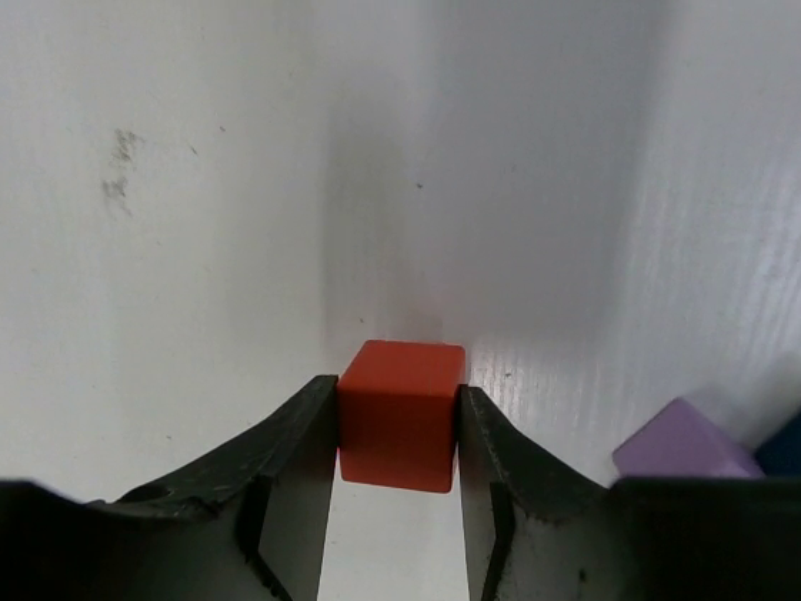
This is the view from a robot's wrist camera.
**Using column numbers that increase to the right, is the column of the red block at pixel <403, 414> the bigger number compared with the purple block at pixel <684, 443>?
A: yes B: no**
B: no

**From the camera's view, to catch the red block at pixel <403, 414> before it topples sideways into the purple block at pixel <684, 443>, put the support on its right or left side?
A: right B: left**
A: right

